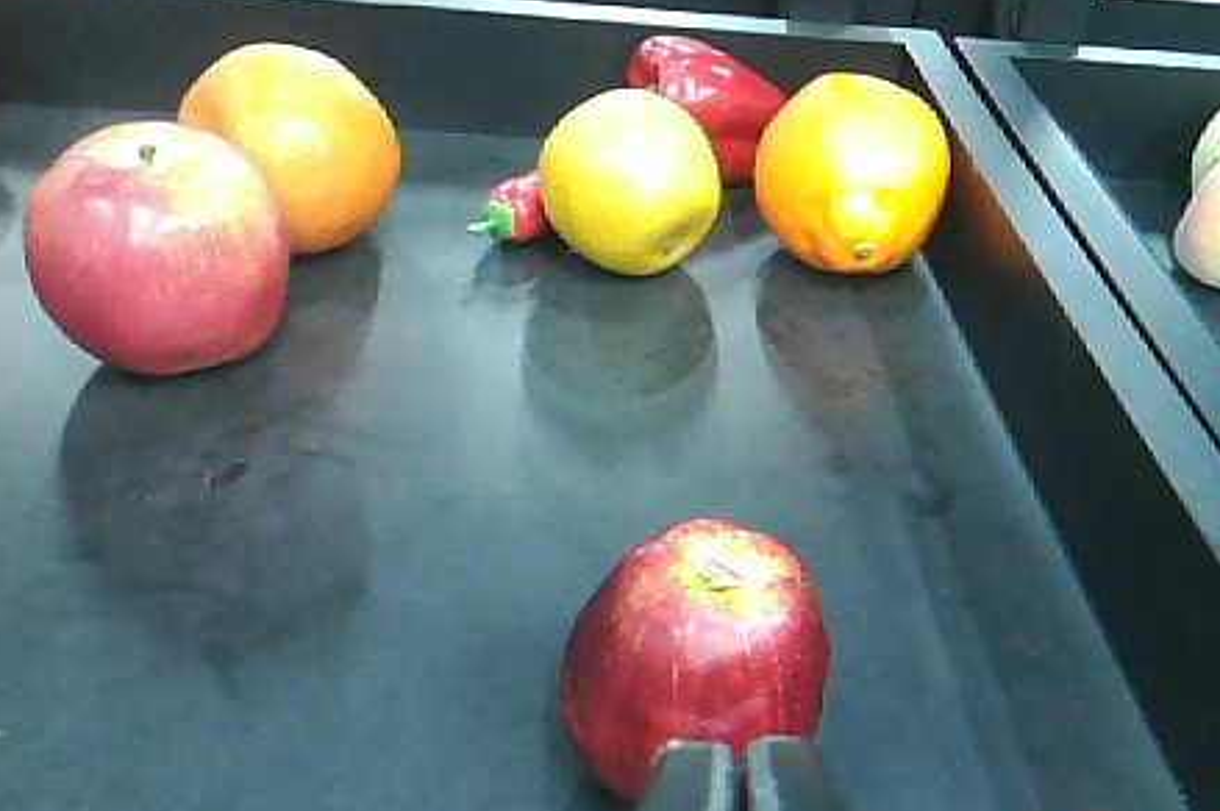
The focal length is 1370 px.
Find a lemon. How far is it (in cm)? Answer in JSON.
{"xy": [626, 168], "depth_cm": 61.5}
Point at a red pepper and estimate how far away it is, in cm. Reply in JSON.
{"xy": [729, 98], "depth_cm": 72.5}
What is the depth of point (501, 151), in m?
0.772
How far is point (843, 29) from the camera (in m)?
0.790
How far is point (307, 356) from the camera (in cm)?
58.0
